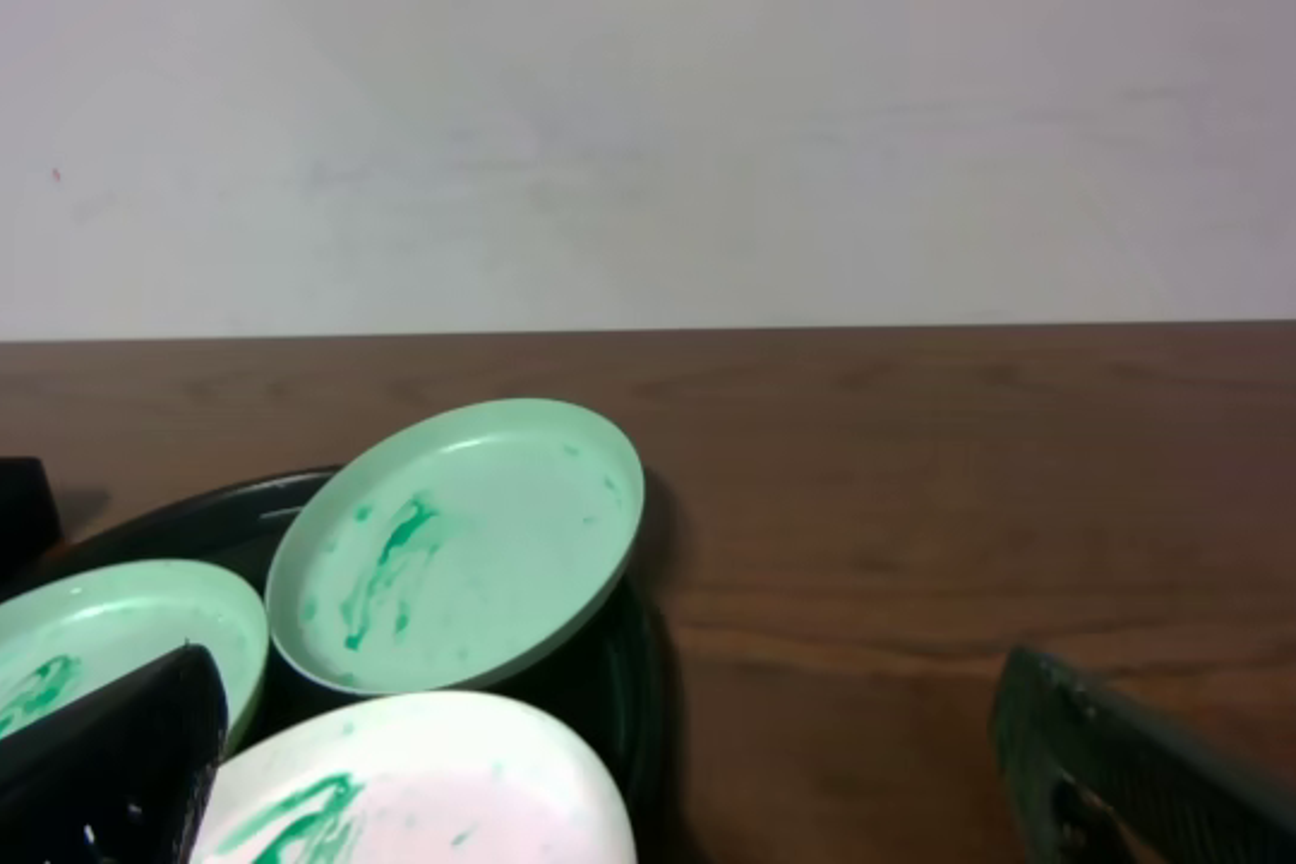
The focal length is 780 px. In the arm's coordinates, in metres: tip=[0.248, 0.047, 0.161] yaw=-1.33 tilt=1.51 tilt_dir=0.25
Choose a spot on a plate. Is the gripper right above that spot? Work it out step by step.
Plate: pixel (30, 656)
Where the gripper would land: below the picture
Error right in the picture ≈ -0.296 m
Error up in the picture ≈ 0.202 m
Picture right, in the arm's axes = (cos(yaw), sin(yaw)) = (cos(-1.33), sin(-1.33)) = (0.238, -0.971)
Picture up, in the arm's axes = (-sin(yaw), cos(yaw)) = (0.971, 0.238)
Move = error right * picture right + error up * picture up = -0.296 * (0.238, -0.971) + 0.202 * (0.971, 0.238) = (0.126, 0.335) m
New position = tip + move = (0.248, 0.047) + (0.126, 0.335) = (0.374, 0.382) m
Length of the move = sqrt(0.126^2 + 0.335^2) = 0.358 m
Lined up (within 0.02 m)? 0.358 >= 0.02, so no
